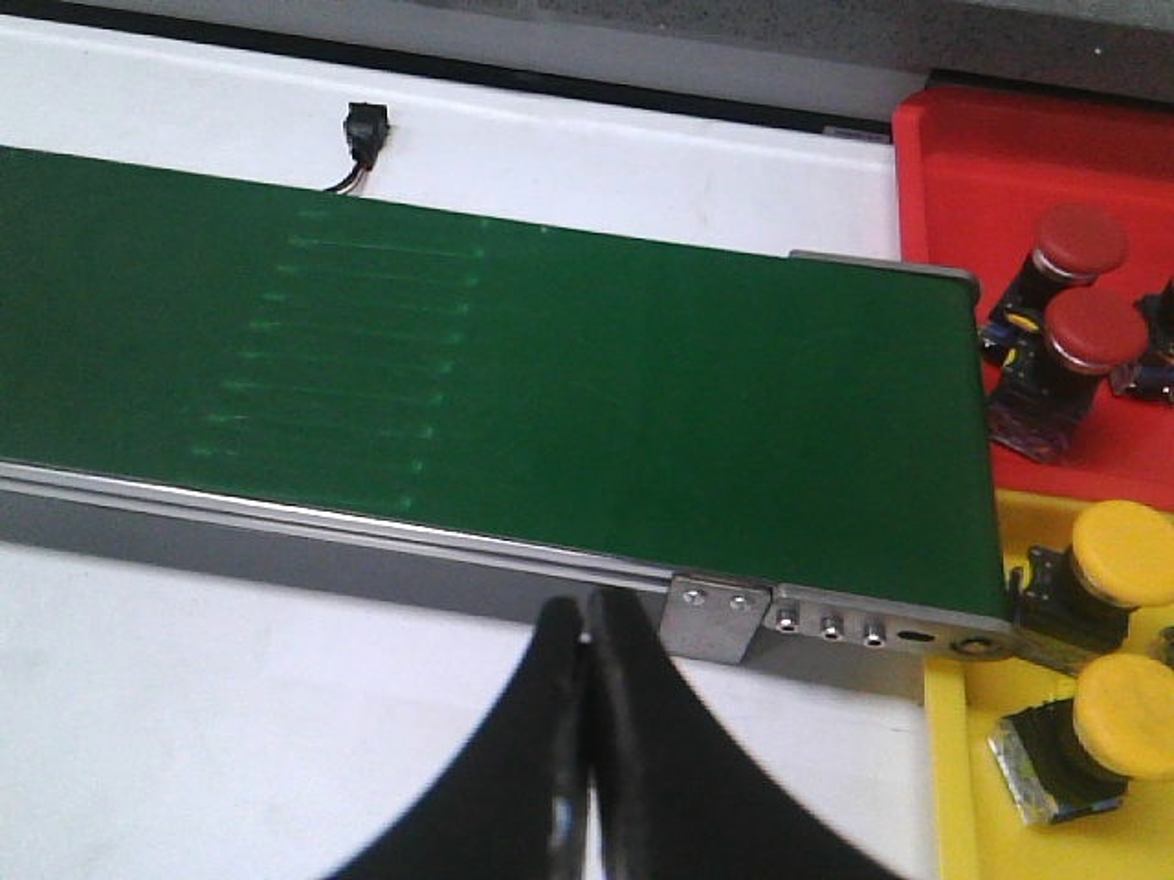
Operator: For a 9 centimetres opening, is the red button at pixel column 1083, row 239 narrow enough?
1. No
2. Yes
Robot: 2
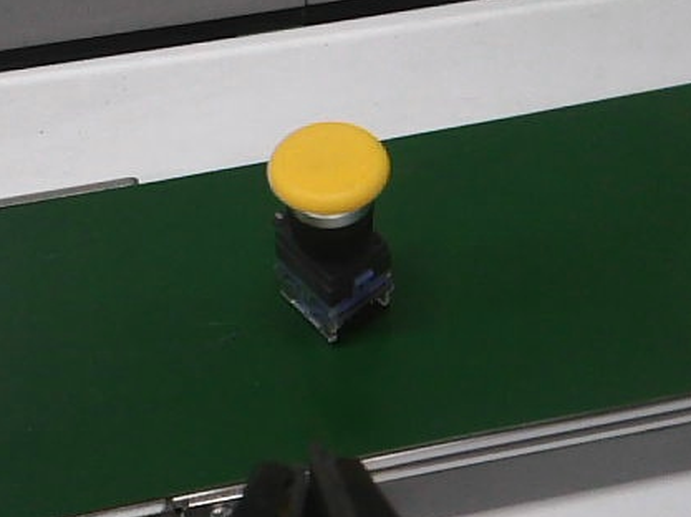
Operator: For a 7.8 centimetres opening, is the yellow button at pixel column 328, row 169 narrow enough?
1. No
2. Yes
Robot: 2
